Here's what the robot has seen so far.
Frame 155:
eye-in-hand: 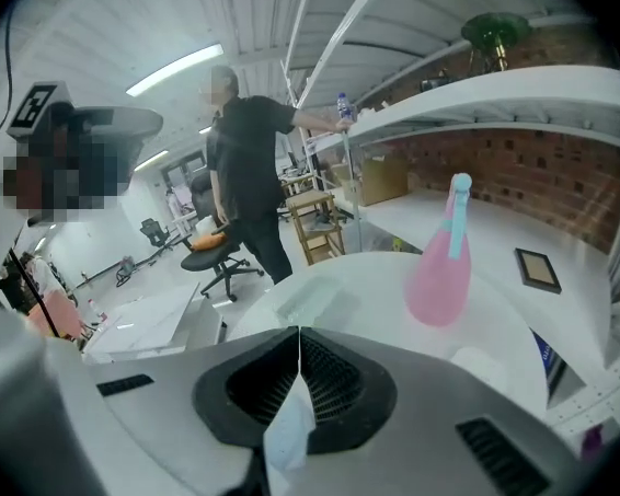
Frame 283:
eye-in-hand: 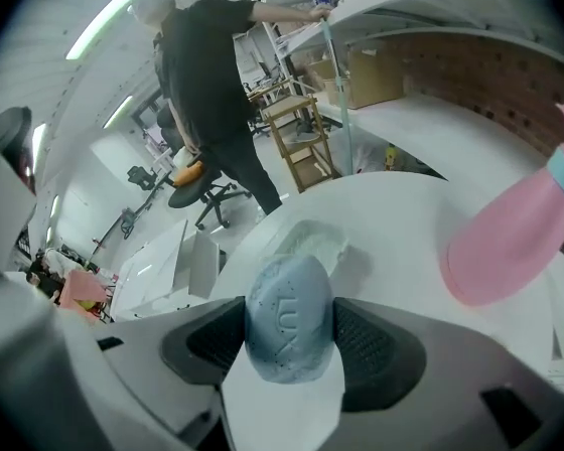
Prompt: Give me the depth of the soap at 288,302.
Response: Approx. 0.077 m.

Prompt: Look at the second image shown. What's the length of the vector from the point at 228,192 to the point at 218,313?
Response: Approx. 1.771 m.

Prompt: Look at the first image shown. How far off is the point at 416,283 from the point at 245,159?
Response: Approx. 0.897 m.

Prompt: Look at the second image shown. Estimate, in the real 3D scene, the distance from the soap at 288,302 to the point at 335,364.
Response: Approx. 0.113 m.

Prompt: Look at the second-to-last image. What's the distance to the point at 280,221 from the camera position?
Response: Approx. 3.191 m.

